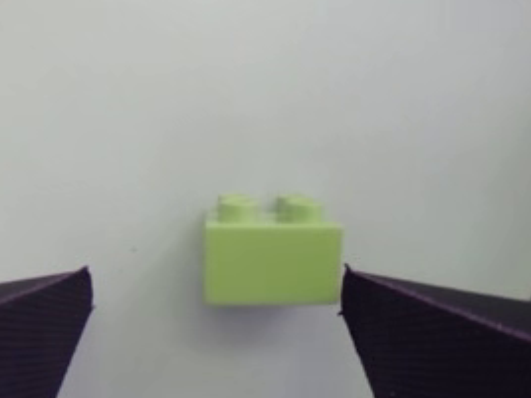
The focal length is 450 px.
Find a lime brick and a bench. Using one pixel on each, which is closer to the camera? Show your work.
Lime brick: at (274, 254), depth ≈ 9.7 cm
Bench: at (193, 40), depth ≈ 12.9 cm
Comparison: 9.7 < 12.9
Closer: lime brick
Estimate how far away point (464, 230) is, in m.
0.131
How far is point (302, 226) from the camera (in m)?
0.097
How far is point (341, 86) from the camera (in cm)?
12.9
